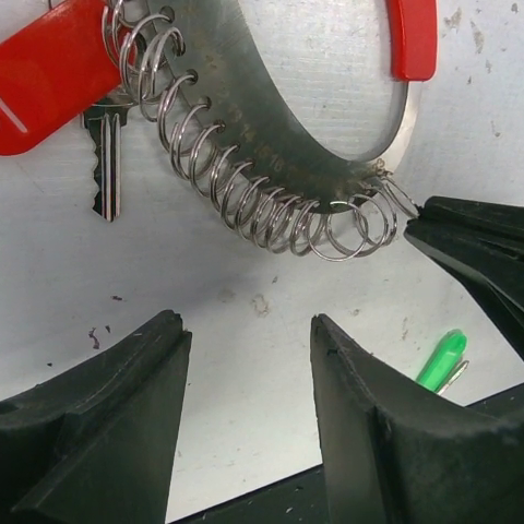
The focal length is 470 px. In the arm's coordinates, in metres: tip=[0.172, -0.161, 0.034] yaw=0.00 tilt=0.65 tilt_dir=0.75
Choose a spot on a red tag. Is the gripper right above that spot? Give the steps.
Red tag: at (36, 76)
Where the gripper would land: (211, 285)
Offset right in the picture ≈ -0.046 m
Offset up in the picture ≈ 0.073 m
Picture right, in the arm's axes = (cos(yaw), sin(yaw)) = (cos(0.00), sin(0.00)) = (1.000, 0.000)
Picture up, in the arm's axes = (-sin(yaw), cos(yaw)) = (0.000, 1.000)
Move = offset right * picture right + offset up * picture up = -0.046 * (1.000, 0.000) + 0.073 * (0.000, 1.000) = (-0.046, 0.073) m
New position = tip + move = (0.172, -0.161) + (-0.046, 0.073) = (0.126, -0.088) m
Length of the move = sqrt((-0.046)^2 + 0.073^2) = 0.086 m
Lined up (within 0.02 m)? 0.086 >= 0.02, so no
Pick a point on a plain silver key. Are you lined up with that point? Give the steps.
Plain silver key: at (106, 164)
Where the gripper would land: (211, 285)
Offset right in the picture ≈ -0.031 m
Offset up in the picture ≈ 0.048 m
Picture right, in the arm's axes = (cos(yaw), sin(yaw)) = (cos(0.00), sin(0.00)) = (1.000, 0.000)
Picture up, in the arm's axes = (-sin(yaw), cos(yaw)) = (0.000, 1.000)
Move = offset right * picture right + offset up * picture up = -0.031 * (1.000, 0.000) + 0.048 * (0.000, 1.000) = (-0.031, 0.048) m
New position = tip + move = (0.172, -0.161) + (-0.031, 0.048) = (0.141, -0.113) m
Length of the move = sqrt((-0.031)^2 + 0.048^2) = 0.057 m
Lined up (within 0.02 m)? 0.057 >= 0.02, so no
